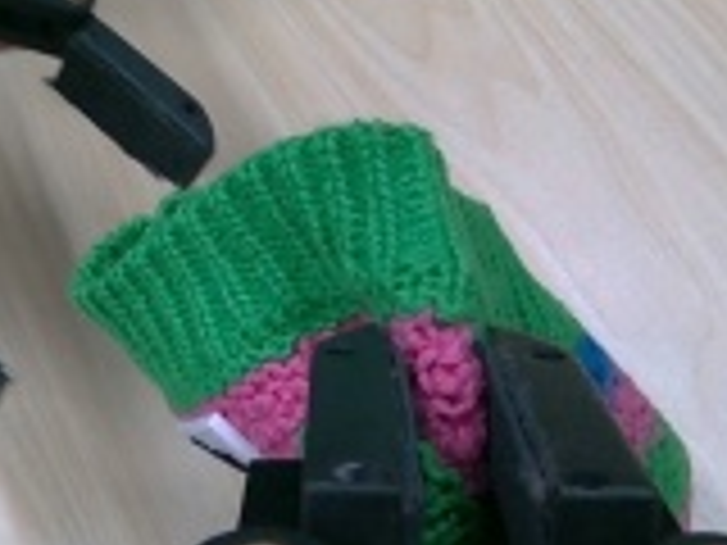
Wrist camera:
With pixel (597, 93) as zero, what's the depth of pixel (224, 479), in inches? -2 inches
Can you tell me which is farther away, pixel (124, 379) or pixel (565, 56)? pixel (565, 56)
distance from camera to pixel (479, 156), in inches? 12 inches
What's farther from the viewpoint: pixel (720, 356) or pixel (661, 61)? pixel (661, 61)
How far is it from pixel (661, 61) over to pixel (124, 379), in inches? 7 inches
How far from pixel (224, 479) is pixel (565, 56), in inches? 7 inches
